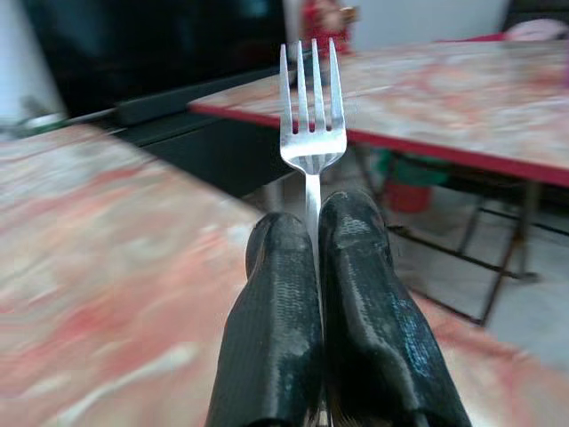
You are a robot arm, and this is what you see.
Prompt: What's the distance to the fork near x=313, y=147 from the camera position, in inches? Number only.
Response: 5

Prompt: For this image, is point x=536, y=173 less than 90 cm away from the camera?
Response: yes

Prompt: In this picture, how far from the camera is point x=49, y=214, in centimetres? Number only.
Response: 39

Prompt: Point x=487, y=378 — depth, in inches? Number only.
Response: 7

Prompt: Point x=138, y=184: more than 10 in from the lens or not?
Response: yes

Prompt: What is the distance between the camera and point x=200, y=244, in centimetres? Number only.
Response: 30

